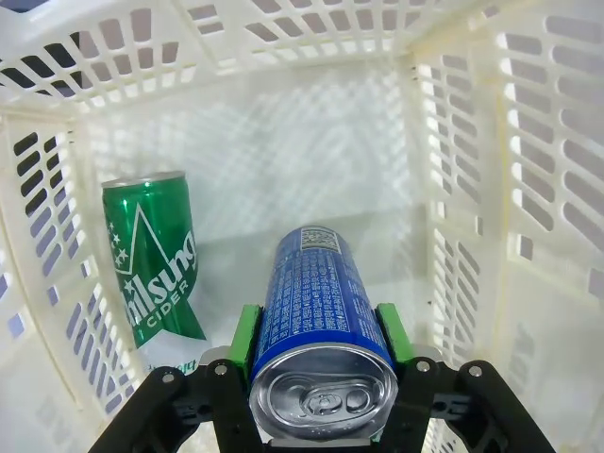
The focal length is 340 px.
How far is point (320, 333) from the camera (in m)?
0.105
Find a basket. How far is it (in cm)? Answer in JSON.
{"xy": [428, 129], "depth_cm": 20.3}
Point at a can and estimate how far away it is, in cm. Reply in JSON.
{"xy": [324, 377], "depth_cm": 10.1}
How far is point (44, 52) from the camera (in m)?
0.083
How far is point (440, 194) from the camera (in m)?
0.205
